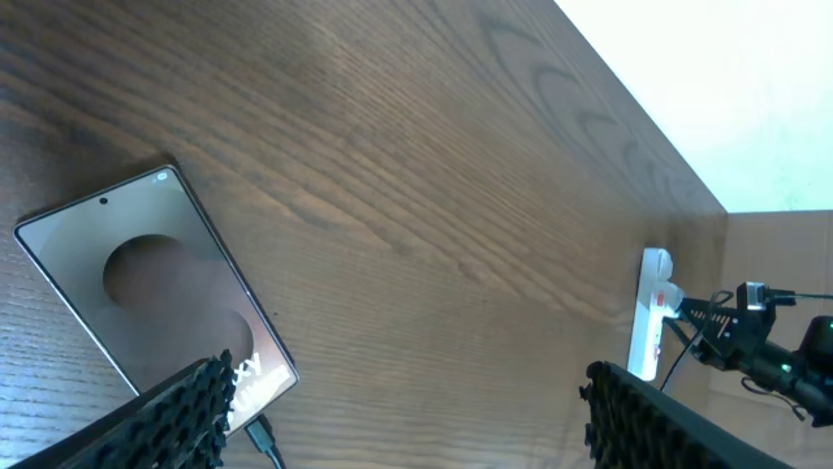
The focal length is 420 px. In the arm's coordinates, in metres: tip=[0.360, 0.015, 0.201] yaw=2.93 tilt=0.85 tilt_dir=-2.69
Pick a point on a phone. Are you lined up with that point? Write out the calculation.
Phone: at (125, 249)
Spot straight below the gripper: (188, 297)
Offset right in the image ≈ -0.032 m
Offset up in the image ≈ 0.028 m
Image right, in the arm's axes = (cos(yaw), sin(yaw)) = (cos(2.93), sin(2.93)) = (-0.978, 0.210)
Image up, in the arm's axes = (-sin(yaw), cos(yaw)) = (-0.210, -0.978)
Move = offset right × image right + offset up × image up = -0.032 × (-0.978, 0.210) + 0.028 × (-0.210, -0.978) = (0.025, -0.034) m
Goal = tip + move = (0.360, 0.015) + (0.025, -0.034) = (0.385, -0.019) m
Distance to move = √(0.025² + (-0.034)²) = 0.042 m
Lined up (within 0.02 m)? 0.042 ≥ 0.02, so no
